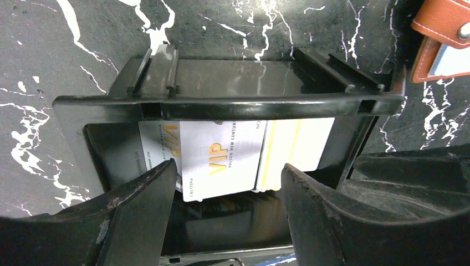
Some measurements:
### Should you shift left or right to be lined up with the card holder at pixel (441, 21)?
right

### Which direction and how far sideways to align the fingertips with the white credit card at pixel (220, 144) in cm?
left: 0.4 cm

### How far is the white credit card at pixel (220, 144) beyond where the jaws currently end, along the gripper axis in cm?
roughly 0.9 cm

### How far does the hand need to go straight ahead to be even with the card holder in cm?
roughly 5.8 cm

